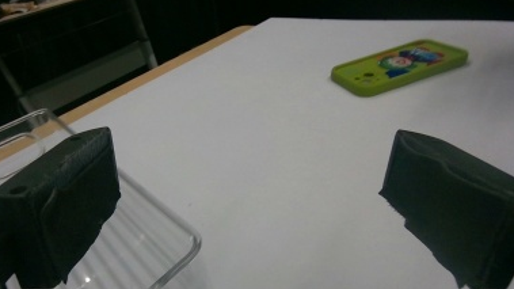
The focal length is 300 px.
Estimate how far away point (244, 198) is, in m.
0.25
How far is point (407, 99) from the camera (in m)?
0.33
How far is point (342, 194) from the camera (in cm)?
23.7
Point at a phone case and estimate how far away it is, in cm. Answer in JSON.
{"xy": [411, 61], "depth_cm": 37.1}
